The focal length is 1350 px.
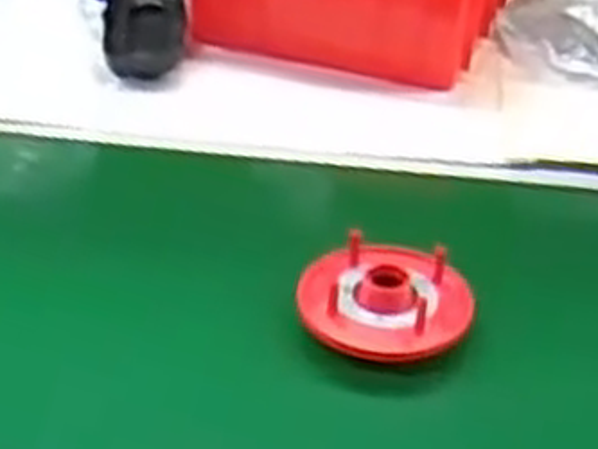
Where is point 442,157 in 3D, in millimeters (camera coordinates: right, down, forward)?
(88, -41, 825)

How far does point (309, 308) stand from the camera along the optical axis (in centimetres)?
64.7

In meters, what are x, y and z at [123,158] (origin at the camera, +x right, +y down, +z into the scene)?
(-0.113, -0.042, 0.868)

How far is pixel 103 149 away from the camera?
86.3 cm

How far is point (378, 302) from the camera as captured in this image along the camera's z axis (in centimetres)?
64.9

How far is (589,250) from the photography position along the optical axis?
92.3 centimetres

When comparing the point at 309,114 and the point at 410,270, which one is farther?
the point at 309,114

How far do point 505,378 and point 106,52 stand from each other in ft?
1.201

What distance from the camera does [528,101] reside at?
85.2 cm

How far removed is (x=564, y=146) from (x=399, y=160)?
0.099 m

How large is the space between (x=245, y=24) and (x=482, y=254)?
0.757 feet

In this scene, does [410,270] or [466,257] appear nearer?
[410,270]

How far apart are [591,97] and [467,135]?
84mm

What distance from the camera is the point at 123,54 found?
2.818ft

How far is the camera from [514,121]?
83.8 cm

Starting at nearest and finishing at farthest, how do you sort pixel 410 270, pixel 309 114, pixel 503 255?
1. pixel 410 270
2. pixel 309 114
3. pixel 503 255

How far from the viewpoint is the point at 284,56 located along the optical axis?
0.882 meters

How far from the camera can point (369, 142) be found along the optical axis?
831 millimetres

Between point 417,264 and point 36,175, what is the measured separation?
277 millimetres

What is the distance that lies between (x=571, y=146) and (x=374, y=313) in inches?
9.02

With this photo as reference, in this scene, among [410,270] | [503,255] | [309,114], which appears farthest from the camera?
[503,255]

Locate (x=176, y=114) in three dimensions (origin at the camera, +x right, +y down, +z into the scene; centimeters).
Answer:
(-7.6, -6.9, 84.3)
